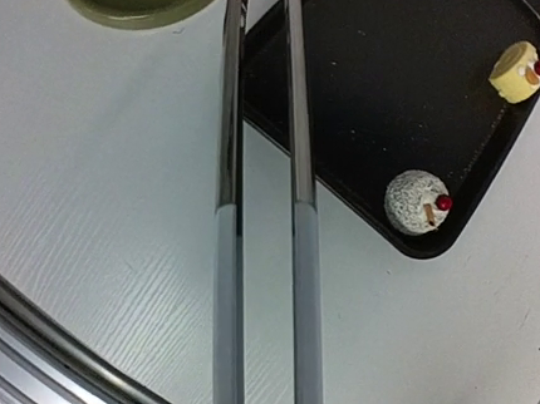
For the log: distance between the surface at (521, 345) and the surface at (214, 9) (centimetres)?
43.8 cm
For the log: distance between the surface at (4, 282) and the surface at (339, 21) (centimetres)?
36.3 cm
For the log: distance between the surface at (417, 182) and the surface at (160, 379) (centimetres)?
26.2 cm
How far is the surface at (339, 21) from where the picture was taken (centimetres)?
35.7 cm
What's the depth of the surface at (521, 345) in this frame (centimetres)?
37.6 cm
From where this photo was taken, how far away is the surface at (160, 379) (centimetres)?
32.3 cm
